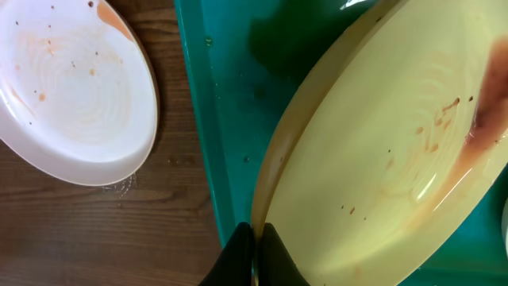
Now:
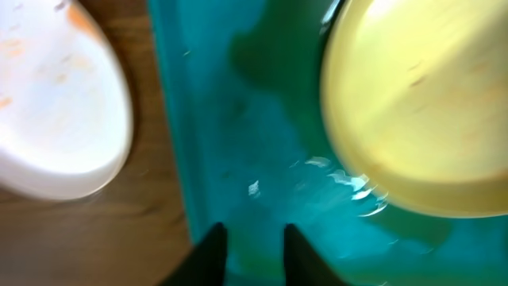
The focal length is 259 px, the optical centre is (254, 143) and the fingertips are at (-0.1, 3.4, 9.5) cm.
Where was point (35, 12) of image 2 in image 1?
[68, 10]
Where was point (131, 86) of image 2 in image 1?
[156, 76]
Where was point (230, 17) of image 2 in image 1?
[249, 3]
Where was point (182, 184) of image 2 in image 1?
[207, 173]
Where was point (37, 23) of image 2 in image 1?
[71, 21]
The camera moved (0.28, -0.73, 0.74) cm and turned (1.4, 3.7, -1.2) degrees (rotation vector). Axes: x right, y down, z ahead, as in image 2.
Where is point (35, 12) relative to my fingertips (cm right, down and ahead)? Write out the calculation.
Match in image 1: (68, 10)
Lens distortion: small
Without the rotation = (68, 10) rotated by (-1.4, -3.7, 1.2) degrees = (47, 7)
Parallax in x = 47 - 35 = 12 px
Pixels from centre = 47 - 254 = -207 px
Depth = (focal length * move right - pixels from centre * move ahead) / parallax = (259 * 0.28 - (-207) * 0.74) / 12 = (72.52 - (-153.18)) / 12 = 225.7 / 12 = 18.8 cm
Right of the camera ~ -16.2 cm
Down from the camera ~ -9.7 cm
From the fingertips = (right, down, depth) - fingertips = (-16.2, -9.7, 18.8) - (-0.1, 3.4, 9.5) = (-16.1, -13.1, 9.3) cm
Between the fingers? no
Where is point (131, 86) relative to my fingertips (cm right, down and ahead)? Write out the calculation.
Match in image 1: (156, 76)
Lens distortion: small
Without the rotation = (156, 76) rotated by (-1.4, -3.7, 1.2) degrees = (138, 79)
Parallax in x = 138 - 131 = 7 px, too small to triangulate
Estimated depth ~ 20.2 cm
Right of the camera = (x - centre x) * depth / focal length = (131 - 254) * 20.2 / 259 = -9.6 cm
Down from the camera = (y - centre y) * depth / focal length = (86 - 143) * 20.2 / 259 = -4.4 cm
From the fingertips = (right, down, depth) - fingertips = (-9.6, -4.4, 20.2) - (-0.1, 3.4, 9.5) = (-9.5, -7.8, 10.7) cm
Between the fingers? no
